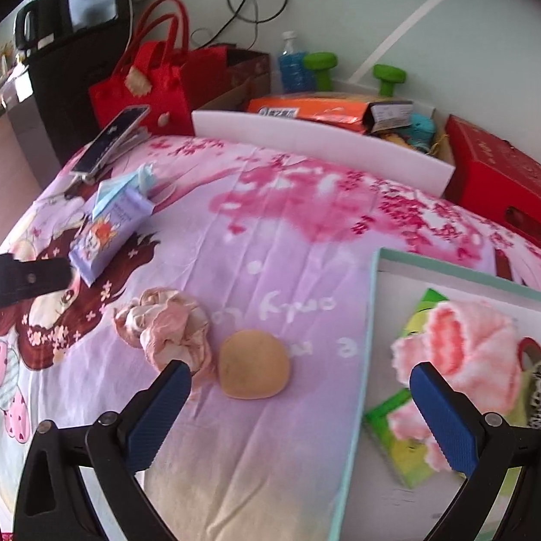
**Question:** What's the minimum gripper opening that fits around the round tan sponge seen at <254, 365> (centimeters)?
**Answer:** 5.0 cm

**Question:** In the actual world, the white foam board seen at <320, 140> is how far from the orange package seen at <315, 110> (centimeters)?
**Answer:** 5.1 cm

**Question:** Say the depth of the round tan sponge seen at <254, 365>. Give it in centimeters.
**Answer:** 16.9 cm

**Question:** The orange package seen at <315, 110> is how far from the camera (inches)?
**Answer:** 12.7 in

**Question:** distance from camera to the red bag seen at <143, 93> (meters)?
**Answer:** 0.338 m

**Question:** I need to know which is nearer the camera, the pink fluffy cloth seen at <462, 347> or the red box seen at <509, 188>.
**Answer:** the pink fluffy cloth

